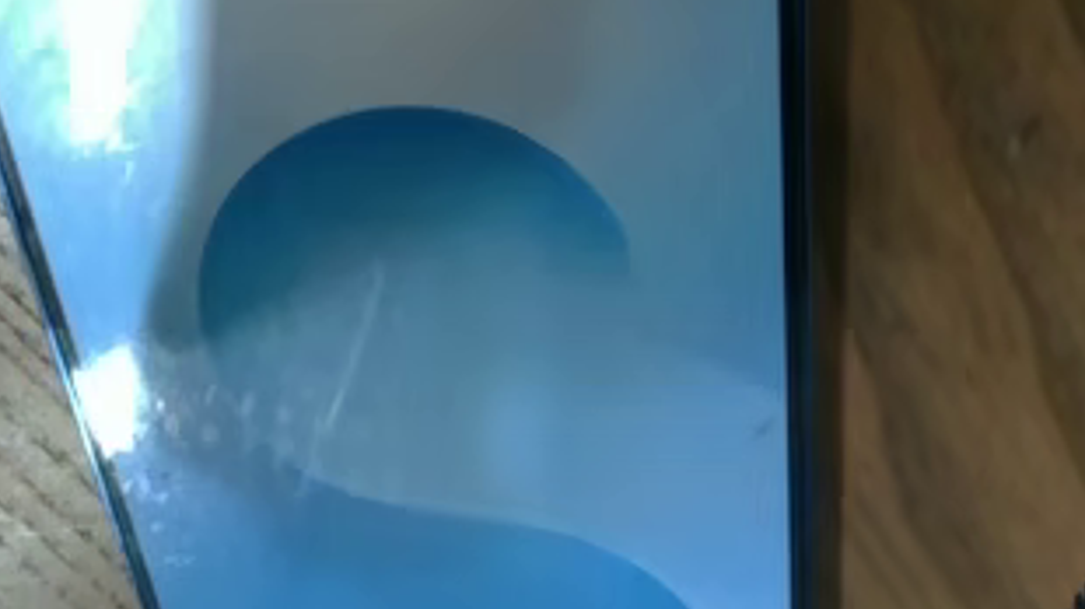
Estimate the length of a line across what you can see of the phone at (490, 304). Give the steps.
Physical size ≈ 7.6 cm
Edge pixels: (45, 310), (808, 300)
Size in the image = √((808 - 45)² + (310 - 300)²) = 763 px
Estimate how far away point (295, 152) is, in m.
0.106
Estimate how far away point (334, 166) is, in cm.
10.7
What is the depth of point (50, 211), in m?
0.108
